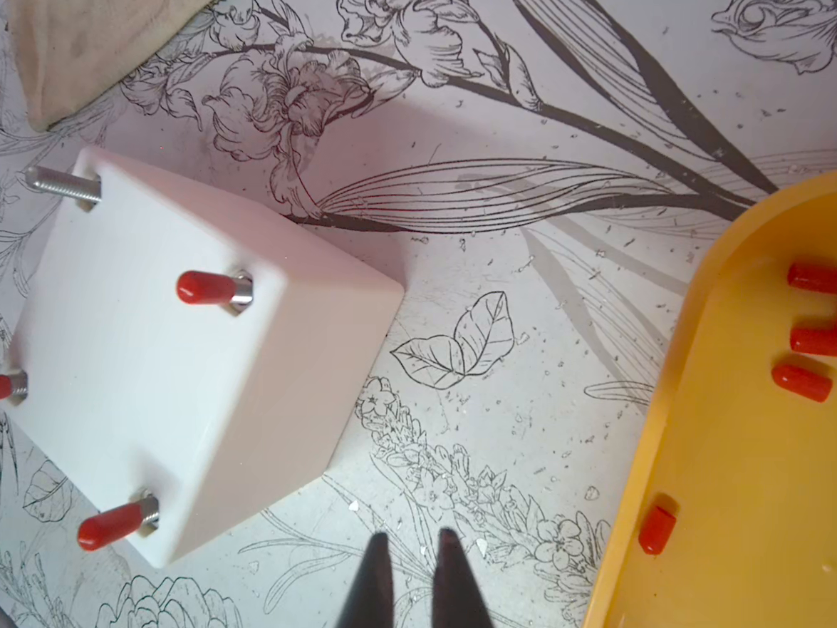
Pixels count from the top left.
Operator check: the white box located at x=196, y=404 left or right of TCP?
left
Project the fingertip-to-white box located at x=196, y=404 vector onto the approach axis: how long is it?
6.4 cm
